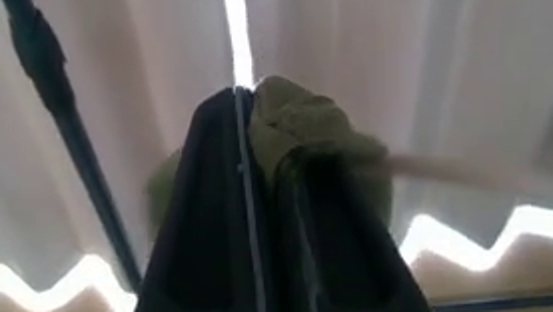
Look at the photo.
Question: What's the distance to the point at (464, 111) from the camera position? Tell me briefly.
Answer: Close to 921 mm.

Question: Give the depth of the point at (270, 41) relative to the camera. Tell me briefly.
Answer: 721 mm or so.

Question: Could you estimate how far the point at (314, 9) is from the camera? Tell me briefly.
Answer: It's 739 mm away.

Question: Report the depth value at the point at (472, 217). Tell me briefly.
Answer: 1140 mm.

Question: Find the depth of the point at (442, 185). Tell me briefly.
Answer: 1075 mm.

